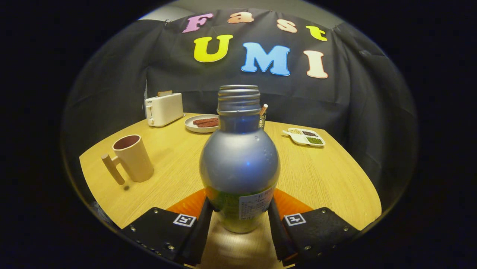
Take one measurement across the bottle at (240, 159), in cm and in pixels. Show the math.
Real size ≈ 5.5 cm
Endpoints: (200, 159), (278, 159)
Size in pixels = 278 - 200 = 78 px
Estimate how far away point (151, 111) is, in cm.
47.2
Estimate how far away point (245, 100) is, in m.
0.07
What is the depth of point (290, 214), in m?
0.08
